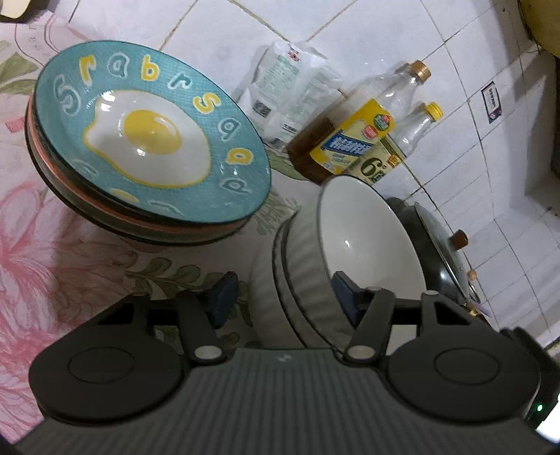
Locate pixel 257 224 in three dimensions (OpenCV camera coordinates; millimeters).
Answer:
(-23, 8, 241)

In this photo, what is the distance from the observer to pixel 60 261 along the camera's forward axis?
0.097 meters

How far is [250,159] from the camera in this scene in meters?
0.226

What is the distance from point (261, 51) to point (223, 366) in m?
0.349

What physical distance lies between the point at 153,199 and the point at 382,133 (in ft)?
1.111

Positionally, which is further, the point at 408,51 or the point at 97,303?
the point at 408,51

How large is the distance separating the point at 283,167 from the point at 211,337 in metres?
0.306

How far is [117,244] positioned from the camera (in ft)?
0.427

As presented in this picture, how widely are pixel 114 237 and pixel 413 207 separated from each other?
1.669 feet

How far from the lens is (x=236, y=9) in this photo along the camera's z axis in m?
0.242

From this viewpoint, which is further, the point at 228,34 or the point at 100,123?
the point at 228,34

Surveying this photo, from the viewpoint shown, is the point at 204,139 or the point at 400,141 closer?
the point at 204,139

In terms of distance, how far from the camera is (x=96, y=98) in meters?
0.143

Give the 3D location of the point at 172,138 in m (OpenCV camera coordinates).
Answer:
(-0.086, -0.061, 0.187)

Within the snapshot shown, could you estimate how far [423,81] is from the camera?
312 millimetres

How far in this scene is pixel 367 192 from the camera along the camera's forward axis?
0.188 meters

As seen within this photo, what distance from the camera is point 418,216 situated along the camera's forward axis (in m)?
0.451
